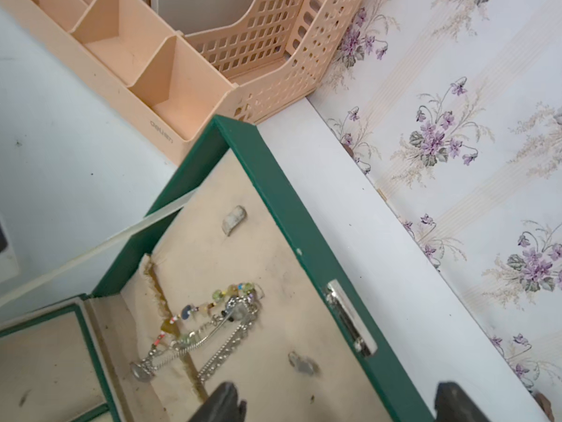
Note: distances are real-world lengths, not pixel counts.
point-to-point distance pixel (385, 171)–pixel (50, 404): 0.493m
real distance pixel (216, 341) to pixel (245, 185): 0.098m
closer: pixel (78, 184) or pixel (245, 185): Pixel (245, 185)
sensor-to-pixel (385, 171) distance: 0.542m
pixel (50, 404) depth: 0.218m
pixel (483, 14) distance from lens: 0.379m
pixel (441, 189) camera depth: 0.478m
